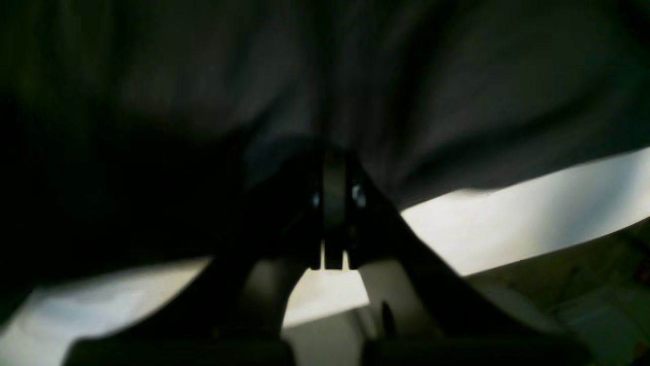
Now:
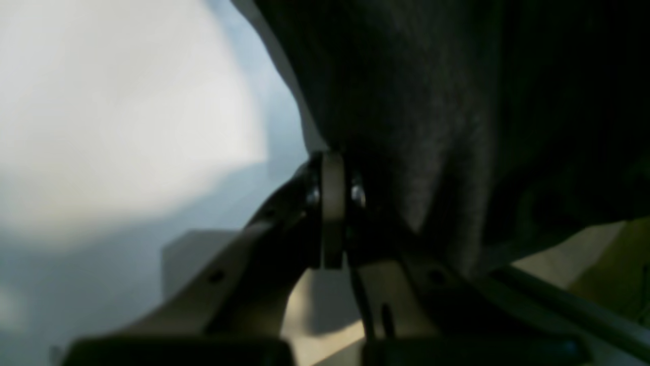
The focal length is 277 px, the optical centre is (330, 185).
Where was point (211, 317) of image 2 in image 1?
on the gripper
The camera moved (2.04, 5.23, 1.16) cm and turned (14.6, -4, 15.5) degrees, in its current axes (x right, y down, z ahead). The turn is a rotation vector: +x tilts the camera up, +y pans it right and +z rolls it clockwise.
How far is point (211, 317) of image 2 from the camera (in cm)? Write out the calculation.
In image 1: it moves with the camera, so can't triangulate
Depth by eye ~ 5.3 cm
